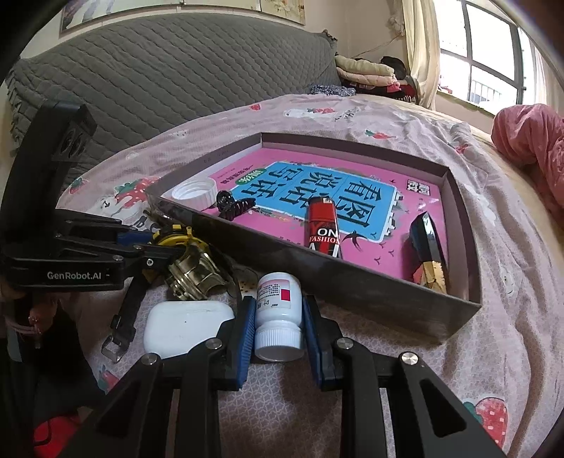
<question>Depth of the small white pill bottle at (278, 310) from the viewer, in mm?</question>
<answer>105 mm from the camera.</answer>
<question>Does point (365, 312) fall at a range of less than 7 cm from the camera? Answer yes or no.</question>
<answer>no</answer>
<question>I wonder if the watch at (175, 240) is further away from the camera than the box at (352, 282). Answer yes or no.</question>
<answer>yes</answer>
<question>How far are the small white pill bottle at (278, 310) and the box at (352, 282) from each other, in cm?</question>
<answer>I'd say 4.1 cm.</answer>
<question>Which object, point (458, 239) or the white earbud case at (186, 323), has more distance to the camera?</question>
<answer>The more distant is point (458, 239).</answer>
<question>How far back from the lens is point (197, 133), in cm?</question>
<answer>Depth: 46.2 cm.</answer>
